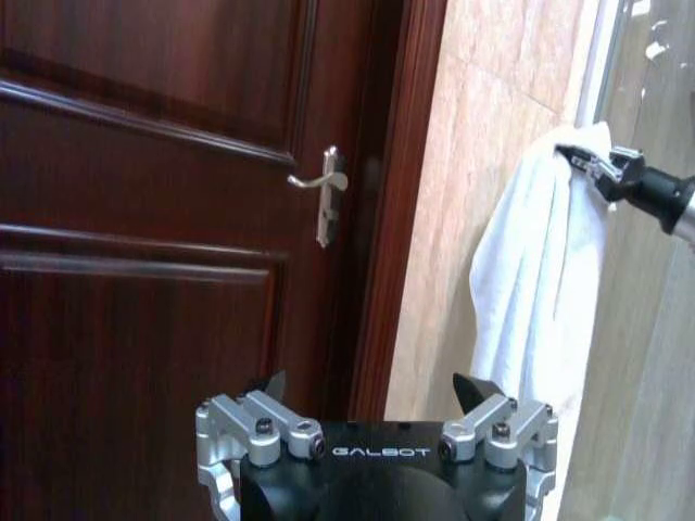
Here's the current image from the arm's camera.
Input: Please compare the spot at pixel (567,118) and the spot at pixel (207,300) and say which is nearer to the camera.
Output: Depth-wise, of the spot at pixel (567,118) and the spot at pixel (207,300), the nearer is the spot at pixel (207,300).
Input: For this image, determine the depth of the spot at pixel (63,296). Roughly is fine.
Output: The spot at pixel (63,296) sits 52 centimetres from the camera.
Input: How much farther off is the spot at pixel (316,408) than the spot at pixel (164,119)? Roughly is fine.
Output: Along the optical axis, the spot at pixel (316,408) is offset behind the spot at pixel (164,119) by 23 centimetres.
